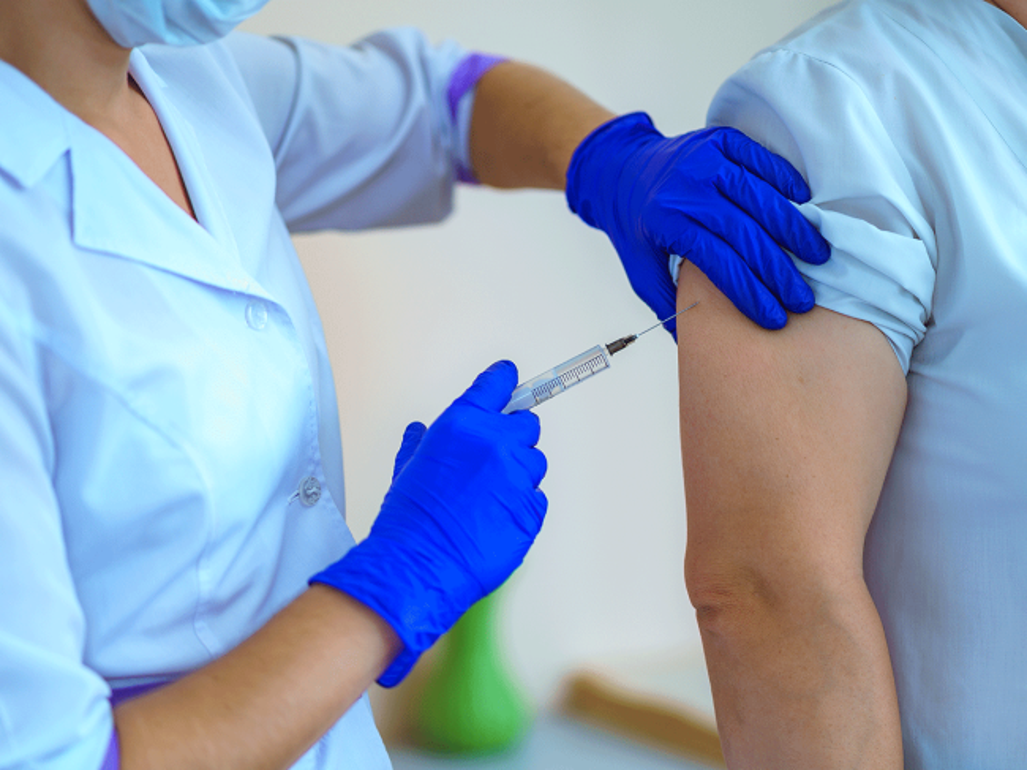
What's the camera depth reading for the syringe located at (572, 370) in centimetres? 74.3
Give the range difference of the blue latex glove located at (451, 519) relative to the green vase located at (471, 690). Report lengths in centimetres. -65.7
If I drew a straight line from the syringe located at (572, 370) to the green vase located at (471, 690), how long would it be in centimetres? 66.6
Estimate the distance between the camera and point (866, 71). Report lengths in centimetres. 66.8
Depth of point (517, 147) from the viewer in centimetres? 93.2
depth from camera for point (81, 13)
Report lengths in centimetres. 61.1
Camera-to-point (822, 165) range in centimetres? 66.3
